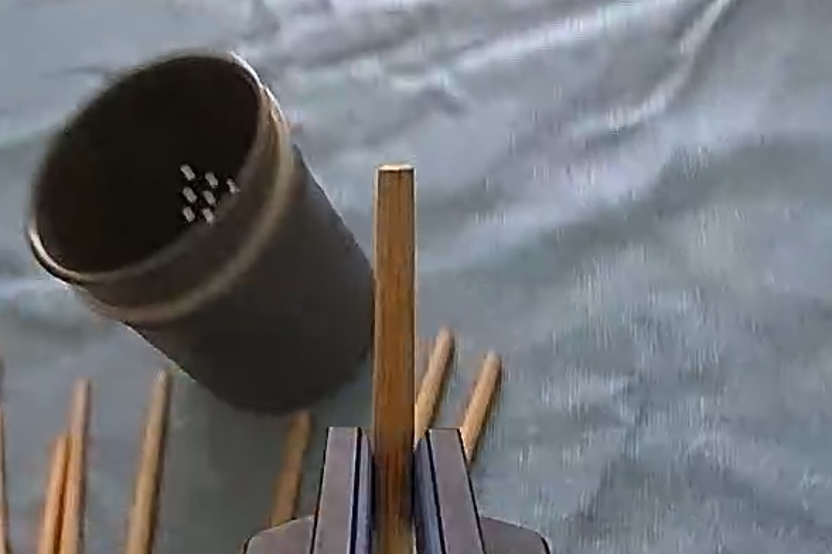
The dark round utensil holder @ (239, 216) is approximately 2.8 inches in width.
Lengthwise, the dark round utensil holder @ (239, 216) comes in at around 4.8 inches.
Between the dark round utensil holder @ (239, 216) and the blue cloth @ (783, 255), the distance is 6.7 inches.
For the blue cloth @ (783, 255) versus the dark round utensil holder @ (239, 216), closer to the camera is the dark round utensil holder.
